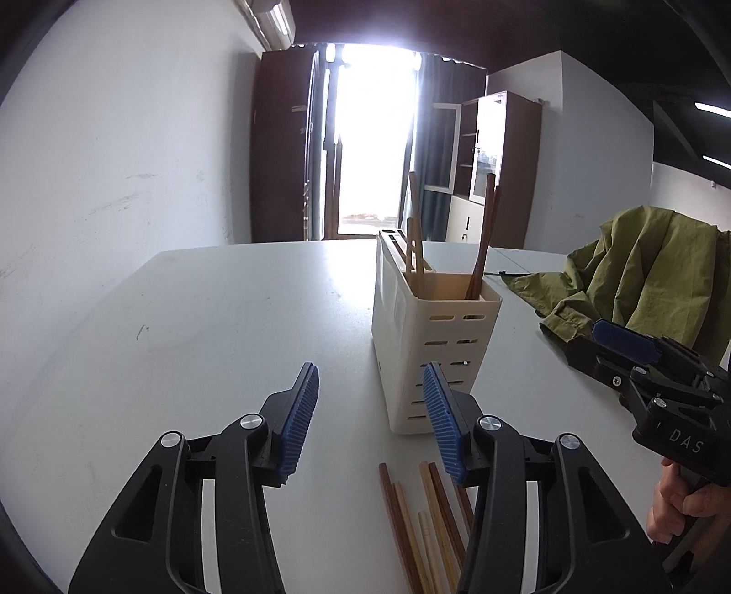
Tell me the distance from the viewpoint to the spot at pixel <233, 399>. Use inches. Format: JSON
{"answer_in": 11.7}
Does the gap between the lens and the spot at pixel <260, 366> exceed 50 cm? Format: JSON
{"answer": false}
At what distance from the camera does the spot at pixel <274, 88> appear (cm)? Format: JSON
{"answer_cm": 159.4}
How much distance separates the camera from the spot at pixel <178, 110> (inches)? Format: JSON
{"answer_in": 29.0}
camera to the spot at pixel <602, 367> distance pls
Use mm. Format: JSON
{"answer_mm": 103}
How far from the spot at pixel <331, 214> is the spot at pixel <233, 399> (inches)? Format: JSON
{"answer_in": 124.8}
